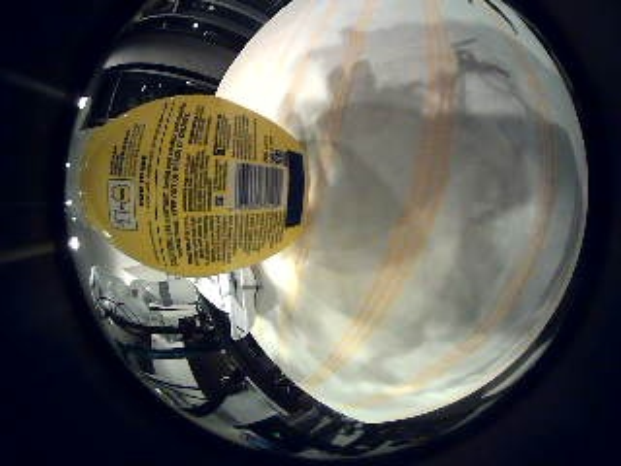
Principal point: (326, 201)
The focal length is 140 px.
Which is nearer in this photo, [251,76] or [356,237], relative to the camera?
[356,237]

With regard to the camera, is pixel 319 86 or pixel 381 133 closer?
pixel 381 133

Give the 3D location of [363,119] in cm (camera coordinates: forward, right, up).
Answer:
(8.2, 1.8, 4.6)

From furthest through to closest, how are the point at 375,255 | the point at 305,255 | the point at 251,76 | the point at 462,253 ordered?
the point at 251,76 → the point at 305,255 → the point at 375,255 → the point at 462,253

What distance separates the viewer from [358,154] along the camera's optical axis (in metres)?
0.083

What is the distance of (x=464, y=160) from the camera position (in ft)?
0.168

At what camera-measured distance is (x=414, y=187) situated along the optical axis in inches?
2.55

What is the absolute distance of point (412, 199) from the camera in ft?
0.213

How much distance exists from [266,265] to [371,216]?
12.3 cm

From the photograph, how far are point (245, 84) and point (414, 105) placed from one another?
37.2 cm

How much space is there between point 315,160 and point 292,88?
10.0cm

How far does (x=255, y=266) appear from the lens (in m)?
0.148

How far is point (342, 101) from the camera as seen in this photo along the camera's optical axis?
0.302 feet

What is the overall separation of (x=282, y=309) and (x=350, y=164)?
0.153 metres

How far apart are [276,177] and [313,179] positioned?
27mm

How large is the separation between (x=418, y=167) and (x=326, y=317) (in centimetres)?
11.7

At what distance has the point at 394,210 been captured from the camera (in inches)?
2.73

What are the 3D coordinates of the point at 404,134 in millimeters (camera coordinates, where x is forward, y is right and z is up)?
(68, 37, 31)

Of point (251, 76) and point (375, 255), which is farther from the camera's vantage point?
point (251, 76)

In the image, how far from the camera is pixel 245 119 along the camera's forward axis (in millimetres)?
70

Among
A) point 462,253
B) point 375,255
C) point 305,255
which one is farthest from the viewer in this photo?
point 305,255

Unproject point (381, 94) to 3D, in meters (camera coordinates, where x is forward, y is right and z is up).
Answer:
(0.076, 0.029, 0.062)

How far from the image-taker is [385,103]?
0.074 meters
